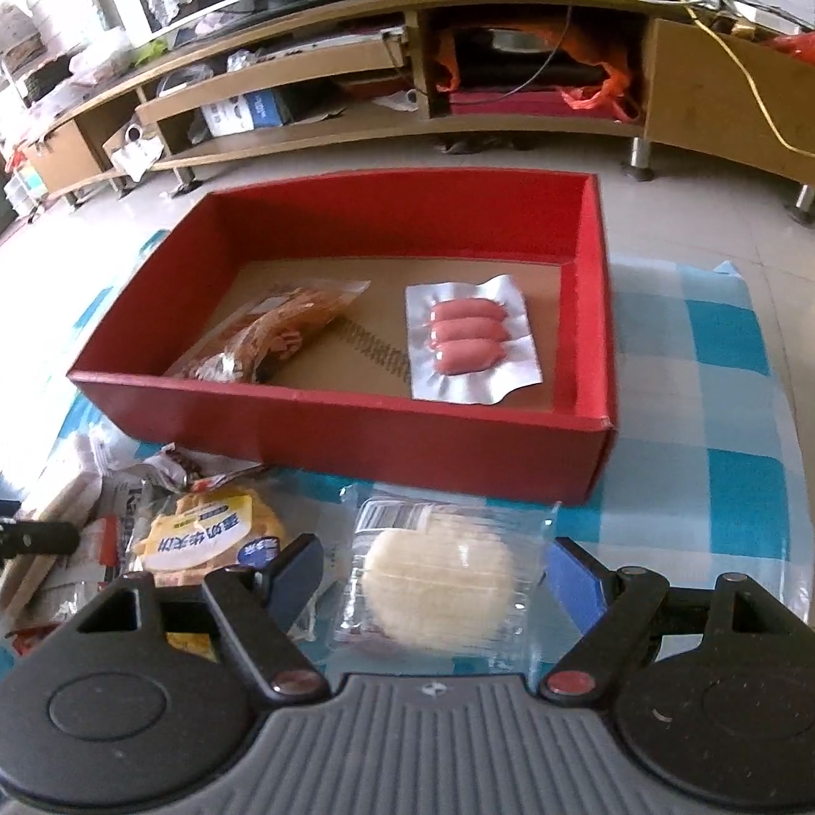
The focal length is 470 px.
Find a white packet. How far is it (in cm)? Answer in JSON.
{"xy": [489, 386], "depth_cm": 23.7}
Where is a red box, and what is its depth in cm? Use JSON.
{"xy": [521, 216], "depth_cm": 27.2}
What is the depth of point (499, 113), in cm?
69.2
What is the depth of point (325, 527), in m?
0.219
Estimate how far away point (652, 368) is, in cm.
24.0
